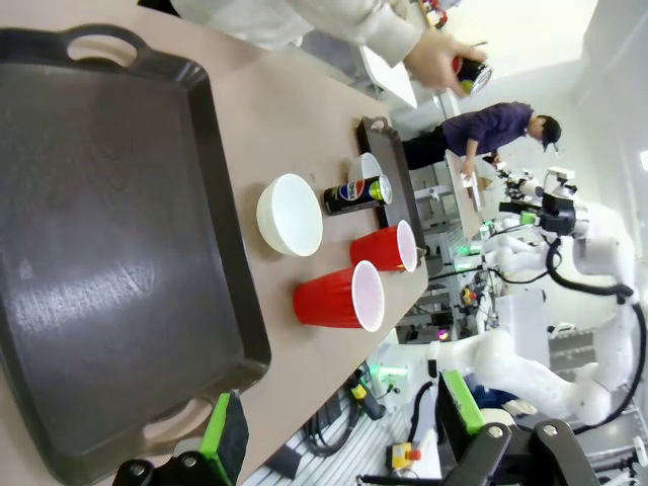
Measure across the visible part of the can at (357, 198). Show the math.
Actual size ≈ 4.5 cm
Edges: (354, 182), (359, 208)
Size in pixels = √((359 − 354)² + (208 − 182)²) = 26 px
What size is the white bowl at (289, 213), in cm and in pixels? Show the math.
Actual size ≈ 10.2 cm
Edges: (279, 178), (298, 255)
Size in pixels = √((298 − 279)² + (255 − 178)²) = 79 px
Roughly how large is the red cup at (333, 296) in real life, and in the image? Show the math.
Actual size ≈ 13.0 cm
Edges: (294, 296), (384, 296)
Size in pixels = 384 − 294 = 90 px
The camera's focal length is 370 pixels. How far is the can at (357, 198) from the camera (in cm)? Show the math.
Distance = focal length × actual size ÷ size in pixels = 370 × 4.5 ÷ 26 = 64.0 cm
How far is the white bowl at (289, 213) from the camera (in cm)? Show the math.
Distance = focal length × actual size ÷ size in pixels = 370 × 10.2 ÷ 79 = 47.8 cm
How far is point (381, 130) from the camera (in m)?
0.985
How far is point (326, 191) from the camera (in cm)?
64.6
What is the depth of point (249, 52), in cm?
51.9
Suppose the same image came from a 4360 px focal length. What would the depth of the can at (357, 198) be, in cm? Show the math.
Distance = focal length × actual size ÷ size in pixels = 4360 × 4.5 ÷ 26 = 754.6 cm
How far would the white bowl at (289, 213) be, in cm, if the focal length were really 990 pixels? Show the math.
Distance = focal length × actual size ÷ size in pixels = 990 × 10.2 ÷ 79 = 127.8 cm
